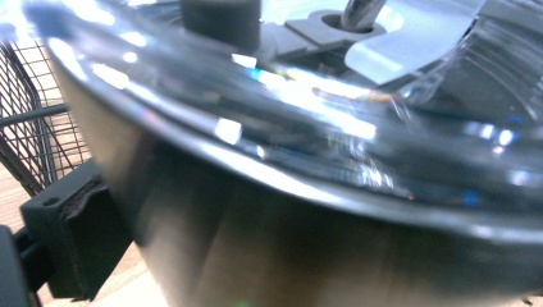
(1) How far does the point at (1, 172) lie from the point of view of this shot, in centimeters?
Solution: 19.4 centimeters from the camera.
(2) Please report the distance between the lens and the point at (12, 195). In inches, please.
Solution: It's 7.2 inches away.
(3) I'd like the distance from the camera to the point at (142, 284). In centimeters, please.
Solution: The point at (142, 284) sits about 15.8 centimeters away.
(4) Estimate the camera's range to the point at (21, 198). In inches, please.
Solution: Roughly 7.2 inches from the viewpoint.
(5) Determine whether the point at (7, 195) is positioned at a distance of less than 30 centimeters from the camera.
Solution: yes
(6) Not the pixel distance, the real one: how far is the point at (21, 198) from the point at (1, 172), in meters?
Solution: Roughly 0.032 meters in a straight line.
